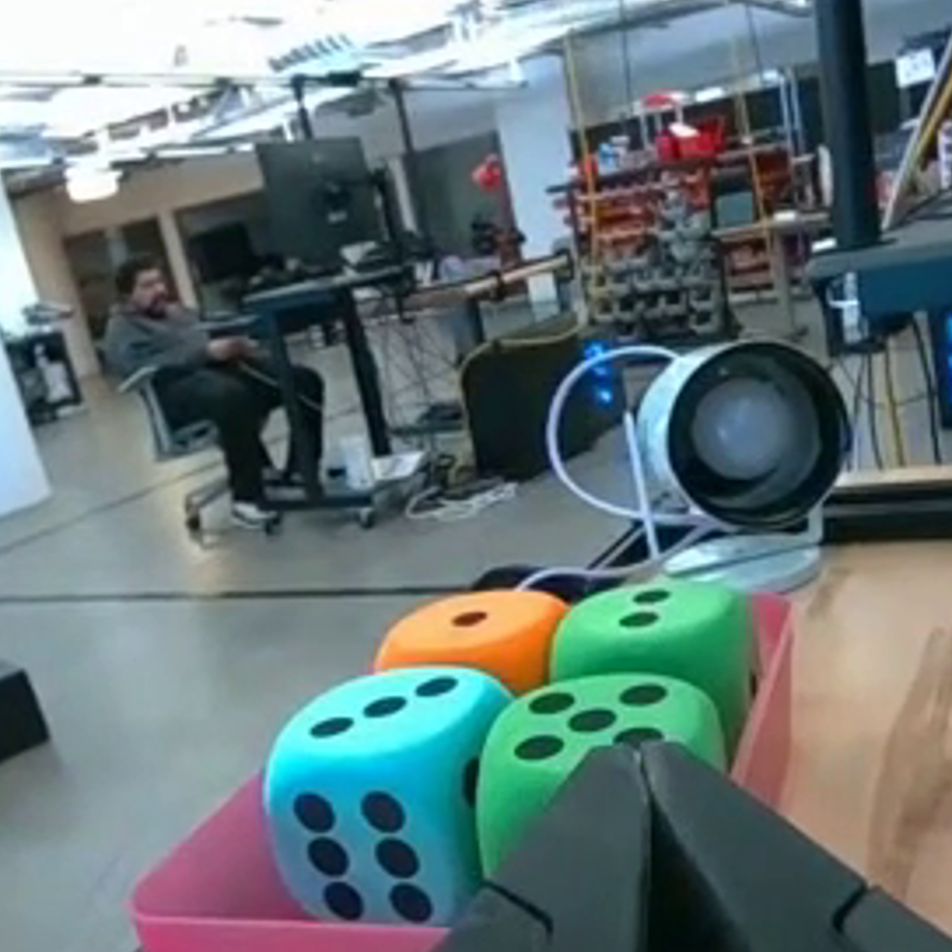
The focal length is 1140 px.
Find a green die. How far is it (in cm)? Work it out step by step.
Pixel: (603, 712)
Endpoints: (478, 796), (705, 695)
Size in pixels = sqrt((705 - 478)**2 + (796 - 695)**2) = 248 px
Physical size ~ 8.5 cm
Depth = focal length * physical size / size in pixels = 1140 * 8.5 / 248 = 39.1 cm
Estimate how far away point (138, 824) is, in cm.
255.4
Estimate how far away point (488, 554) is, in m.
3.90
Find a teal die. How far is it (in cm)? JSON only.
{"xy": [369, 775], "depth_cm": 40.0}
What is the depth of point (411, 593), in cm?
366.9
